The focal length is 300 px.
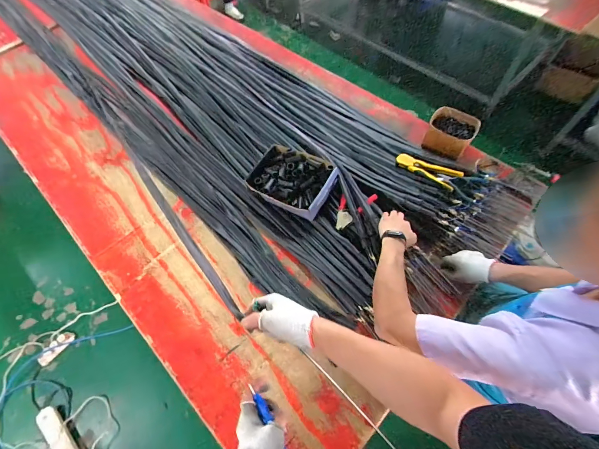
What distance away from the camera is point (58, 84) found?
1.372m

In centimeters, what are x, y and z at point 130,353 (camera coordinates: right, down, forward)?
(-85.2, 64.8, 150.6)

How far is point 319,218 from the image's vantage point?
3.091 ft

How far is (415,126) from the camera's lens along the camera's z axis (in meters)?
1.130

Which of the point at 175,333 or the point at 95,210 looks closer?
the point at 175,333

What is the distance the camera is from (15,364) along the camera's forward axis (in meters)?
1.498

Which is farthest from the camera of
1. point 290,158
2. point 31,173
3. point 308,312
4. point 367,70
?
point 367,70

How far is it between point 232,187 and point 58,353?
132.6 centimetres

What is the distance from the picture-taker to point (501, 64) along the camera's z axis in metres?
2.161

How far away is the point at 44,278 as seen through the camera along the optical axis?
5.843ft

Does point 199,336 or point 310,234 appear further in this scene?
point 310,234

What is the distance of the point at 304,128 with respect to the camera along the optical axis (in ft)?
3.690

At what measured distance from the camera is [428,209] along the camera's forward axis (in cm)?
87.6

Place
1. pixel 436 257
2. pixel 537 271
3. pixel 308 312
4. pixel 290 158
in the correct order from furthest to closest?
pixel 290 158 → pixel 436 257 → pixel 537 271 → pixel 308 312

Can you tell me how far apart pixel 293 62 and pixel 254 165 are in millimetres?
676

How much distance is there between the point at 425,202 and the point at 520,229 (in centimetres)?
25.8

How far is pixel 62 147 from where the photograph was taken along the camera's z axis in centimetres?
122.5

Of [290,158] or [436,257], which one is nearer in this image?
[436,257]

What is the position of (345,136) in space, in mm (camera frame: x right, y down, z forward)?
(169, -322, 1087)

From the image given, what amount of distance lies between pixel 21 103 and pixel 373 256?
1634 mm

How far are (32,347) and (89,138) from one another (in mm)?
1146

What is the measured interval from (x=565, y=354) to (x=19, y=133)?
1.845 m

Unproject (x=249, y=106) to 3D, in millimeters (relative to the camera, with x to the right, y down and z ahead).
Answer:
(-209, -495, 1249)
